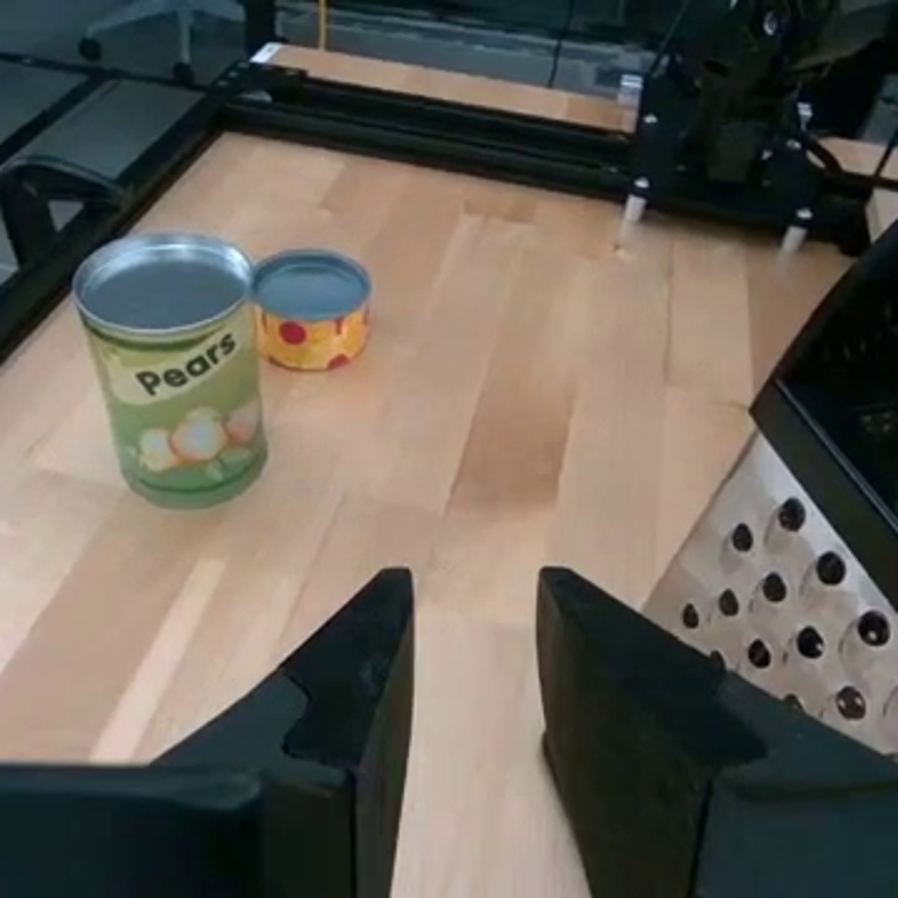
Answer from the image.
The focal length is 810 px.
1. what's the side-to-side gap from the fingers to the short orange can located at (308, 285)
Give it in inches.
left 2.3
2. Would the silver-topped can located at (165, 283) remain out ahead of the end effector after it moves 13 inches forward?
no
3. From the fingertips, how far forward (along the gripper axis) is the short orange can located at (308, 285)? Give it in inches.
13.0
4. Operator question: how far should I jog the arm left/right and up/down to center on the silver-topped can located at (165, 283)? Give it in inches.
left 3.9; up 0.5
